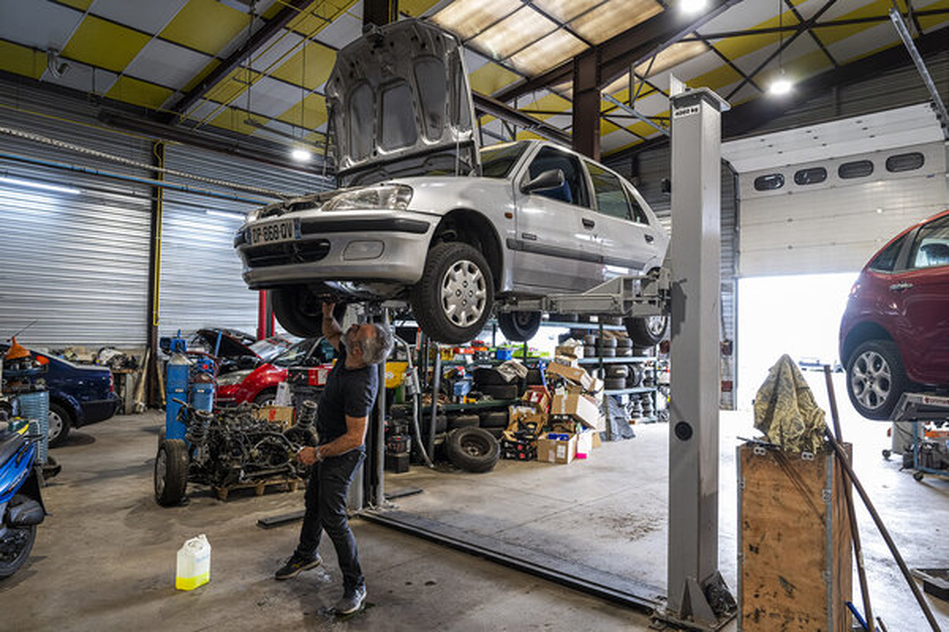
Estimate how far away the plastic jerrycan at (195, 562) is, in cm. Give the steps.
Edge pixels: (194, 537), (192, 590)
Actual size: about 29.3 cm
Size in the image = sqrt((194 - 192)^2 + (590 - 537)^2) = 53 px
Focal length: about 590 px
Depth = focal length * actual size / size in the image = 590 * 29.3 / 53 = 326.2 cm
